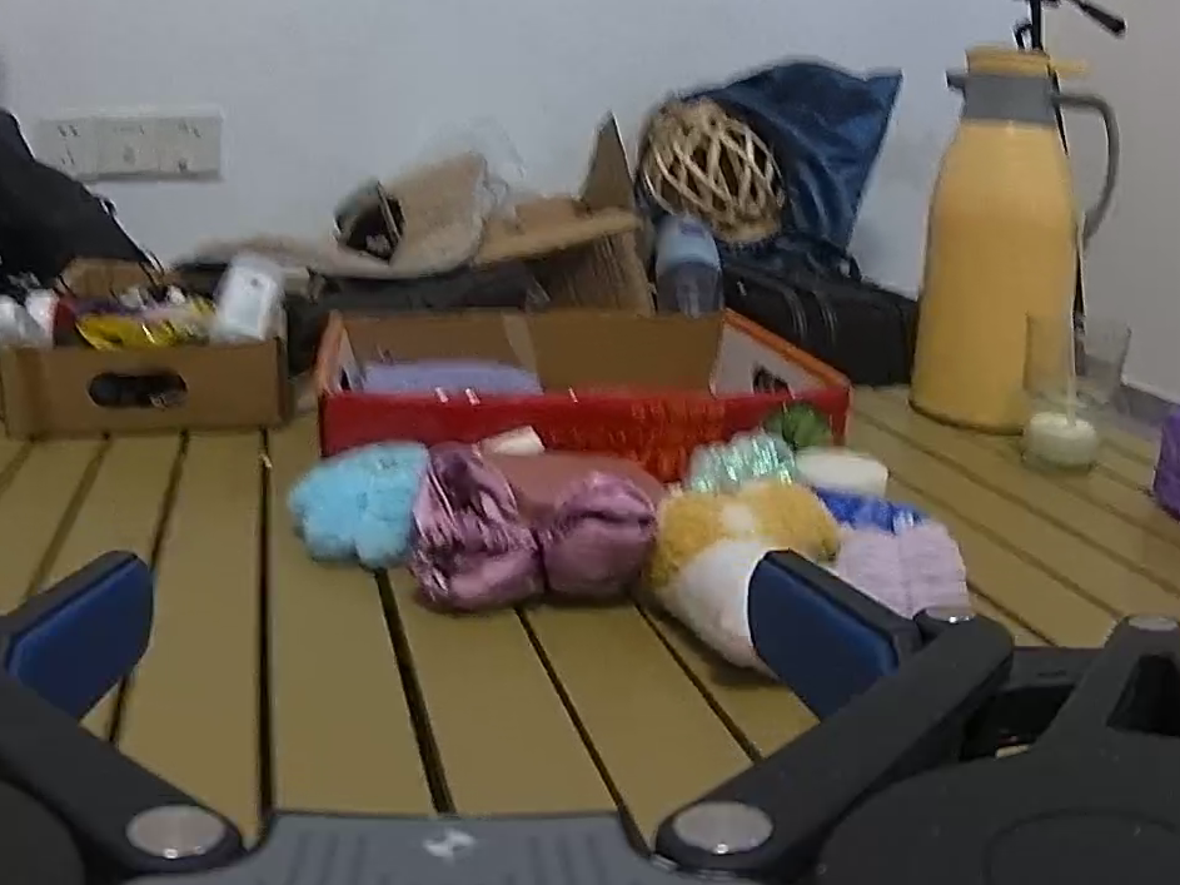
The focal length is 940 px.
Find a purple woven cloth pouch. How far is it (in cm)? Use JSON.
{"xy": [474, 553], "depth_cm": 41.3}
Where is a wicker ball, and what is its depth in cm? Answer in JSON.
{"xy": [705, 163], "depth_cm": 117.3}
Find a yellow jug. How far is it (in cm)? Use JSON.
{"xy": [1004, 203], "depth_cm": 63.8}
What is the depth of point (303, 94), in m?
1.216
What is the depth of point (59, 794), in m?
0.062
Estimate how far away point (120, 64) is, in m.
1.165
